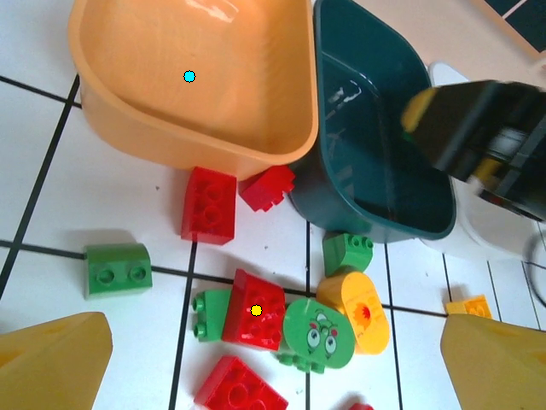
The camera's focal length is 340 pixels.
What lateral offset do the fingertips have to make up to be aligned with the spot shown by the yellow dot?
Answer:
11 mm left
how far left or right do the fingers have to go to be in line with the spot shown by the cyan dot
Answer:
72 mm left
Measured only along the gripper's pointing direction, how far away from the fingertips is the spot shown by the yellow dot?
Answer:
around 88 mm
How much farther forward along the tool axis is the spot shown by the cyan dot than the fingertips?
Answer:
around 230 mm
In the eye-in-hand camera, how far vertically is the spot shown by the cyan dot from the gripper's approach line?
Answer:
44 mm up
